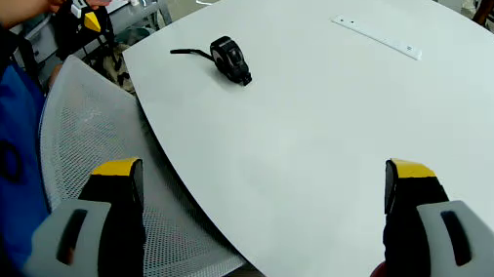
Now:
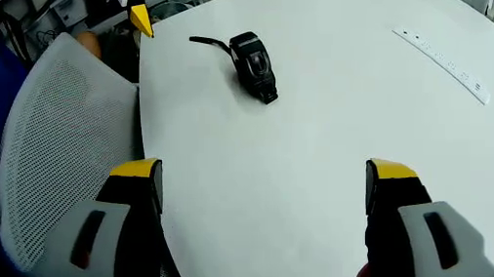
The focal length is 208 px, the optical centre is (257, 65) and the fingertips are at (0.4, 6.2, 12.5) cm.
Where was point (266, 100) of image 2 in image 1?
[244, 82]
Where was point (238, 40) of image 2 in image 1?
[218, 42]
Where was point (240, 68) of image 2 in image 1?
[221, 63]
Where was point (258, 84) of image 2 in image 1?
[236, 71]
